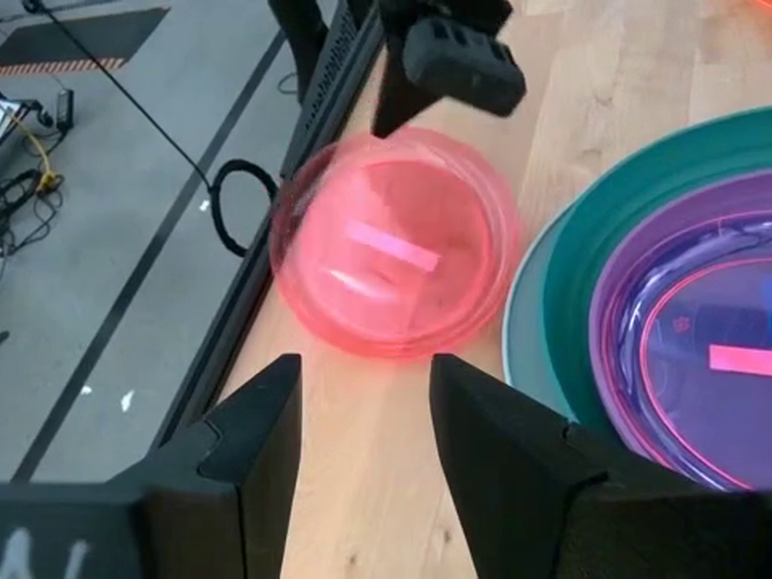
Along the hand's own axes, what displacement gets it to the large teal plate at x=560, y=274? 115 mm right, 28 mm down, 166 mm forward
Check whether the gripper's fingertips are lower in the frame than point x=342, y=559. no
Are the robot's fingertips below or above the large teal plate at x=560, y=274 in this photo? below
